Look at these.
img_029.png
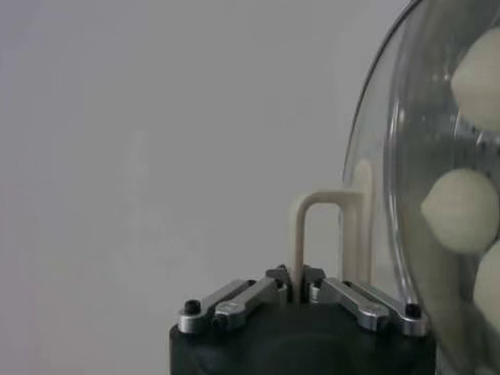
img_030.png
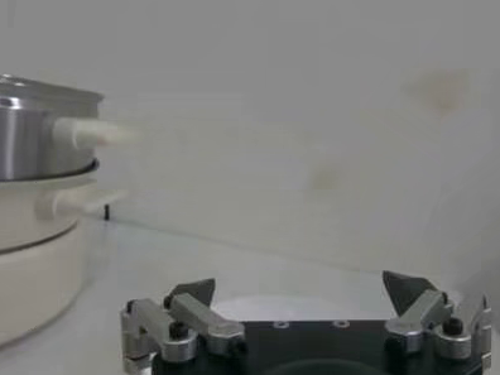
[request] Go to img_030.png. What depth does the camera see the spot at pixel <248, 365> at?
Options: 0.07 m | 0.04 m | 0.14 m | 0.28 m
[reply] 0.14 m
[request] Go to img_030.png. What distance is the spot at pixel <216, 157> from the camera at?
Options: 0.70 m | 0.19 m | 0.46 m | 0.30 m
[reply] 0.70 m
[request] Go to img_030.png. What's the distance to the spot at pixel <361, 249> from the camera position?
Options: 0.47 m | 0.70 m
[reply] 0.70 m
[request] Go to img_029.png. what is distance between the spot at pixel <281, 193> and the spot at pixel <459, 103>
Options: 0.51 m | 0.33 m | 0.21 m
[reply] 0.33 m
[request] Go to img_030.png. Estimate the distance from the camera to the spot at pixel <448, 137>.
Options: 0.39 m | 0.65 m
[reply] 0.65 m
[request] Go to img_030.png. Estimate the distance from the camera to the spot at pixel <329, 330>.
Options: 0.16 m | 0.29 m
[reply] 0.16 m
